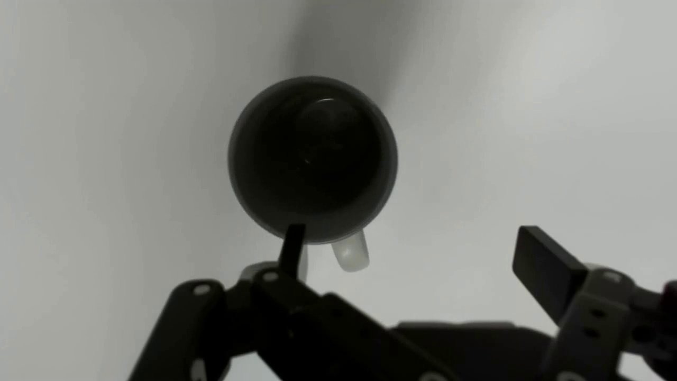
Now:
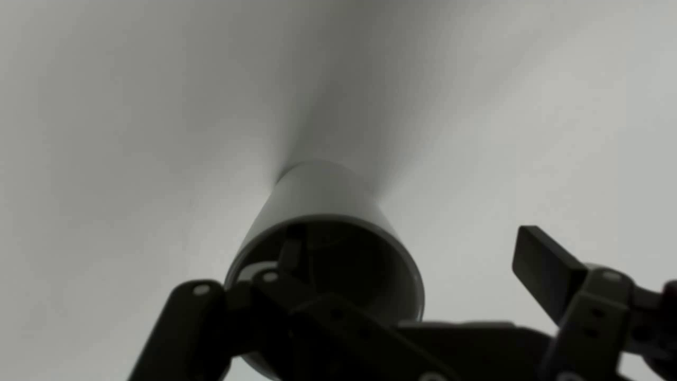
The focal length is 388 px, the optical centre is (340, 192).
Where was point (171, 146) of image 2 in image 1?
[193, 112]
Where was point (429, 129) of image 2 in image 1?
[401, 20]
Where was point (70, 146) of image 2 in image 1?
[122, 136]
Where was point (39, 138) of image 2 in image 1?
[99, 137]
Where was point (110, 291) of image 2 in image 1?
[185, 251]
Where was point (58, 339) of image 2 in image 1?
[159, 303]
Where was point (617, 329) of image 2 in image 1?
on the gripper
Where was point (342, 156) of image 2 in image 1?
[332, 73]
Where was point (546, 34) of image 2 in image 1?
out of view
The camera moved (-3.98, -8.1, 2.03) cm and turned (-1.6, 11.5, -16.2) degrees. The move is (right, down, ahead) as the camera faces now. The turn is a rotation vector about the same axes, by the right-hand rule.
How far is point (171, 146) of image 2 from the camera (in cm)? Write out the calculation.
Match in image 1: (193, 112)
Lens distortion: small
Without the rotation = (193, 112) rotated by (1.6, -11.5, 16.2) degrees = (129, 39)
Parallax in y = 39 - 146 = -107 px
Pixels from centre = 39 - 192 = -153 px
Depth = (focal length * move down - pixels from centre * move ahead) / parallax = (388 * (-8.1) - (-153) * 2.03) / (-107) = (-3142.8 - (-310.59)) / (-107) = -2832.21 / (-107) = 26.5 cm
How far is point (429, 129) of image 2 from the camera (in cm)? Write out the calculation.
Match in image 1: (401, 20)
Lens distortion: small
Without the rotation = (401, 20) rotated by (1.6, -11.5, 16.2) degrees = (370, 24)
Parallax in y = 24 - 129 = -105 px
Pixels from centre = 24 - 192 = -168 px
Depth = (focal length * move down - pixels from centre * move ahead) / parallax = (388 * (-8.1) - (-168) * 2.03) / (-105) = (-3142.8 - (-341.04)) / (-105) = -2801.76 / (-105) = 26.7 cm
